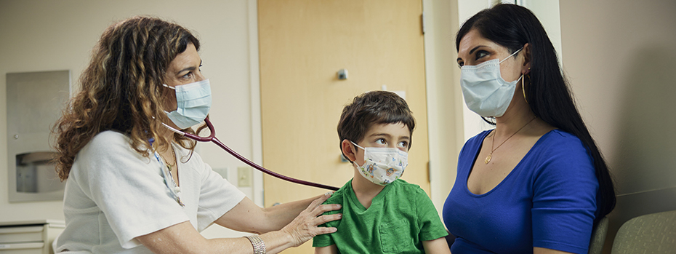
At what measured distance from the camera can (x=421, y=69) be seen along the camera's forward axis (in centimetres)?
279

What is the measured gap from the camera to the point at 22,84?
3.00 meters

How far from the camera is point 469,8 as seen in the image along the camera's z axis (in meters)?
2.44

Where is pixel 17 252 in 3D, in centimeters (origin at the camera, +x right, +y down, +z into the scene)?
(-188, 74, 253)

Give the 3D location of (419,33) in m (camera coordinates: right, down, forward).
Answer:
(0.53, -0.60, 2.80)

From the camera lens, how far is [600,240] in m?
1.00

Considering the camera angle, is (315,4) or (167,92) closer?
(167,92)

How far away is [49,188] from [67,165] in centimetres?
218

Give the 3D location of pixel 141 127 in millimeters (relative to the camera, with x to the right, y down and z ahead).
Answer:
(-530, 2, 1162)

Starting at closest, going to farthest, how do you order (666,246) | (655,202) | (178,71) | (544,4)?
(666,246)
(655,202)
(178,71)
(544,4)

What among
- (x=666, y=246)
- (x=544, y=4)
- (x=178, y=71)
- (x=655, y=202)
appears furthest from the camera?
(x=544, y=4)

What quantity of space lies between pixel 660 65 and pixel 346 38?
6.46 feet

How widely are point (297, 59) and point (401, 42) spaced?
684mm

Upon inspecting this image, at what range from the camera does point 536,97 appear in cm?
111

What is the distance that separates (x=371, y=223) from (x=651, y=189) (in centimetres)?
72

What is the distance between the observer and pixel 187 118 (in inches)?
50.7

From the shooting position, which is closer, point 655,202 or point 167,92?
point 655,202

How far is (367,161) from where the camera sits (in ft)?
4.08

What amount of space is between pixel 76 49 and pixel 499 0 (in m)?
2.75

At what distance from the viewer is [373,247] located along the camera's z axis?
121cm

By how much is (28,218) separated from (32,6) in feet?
4.81

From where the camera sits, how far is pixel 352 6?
112 inches

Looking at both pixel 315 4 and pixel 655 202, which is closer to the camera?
pixel 655 202
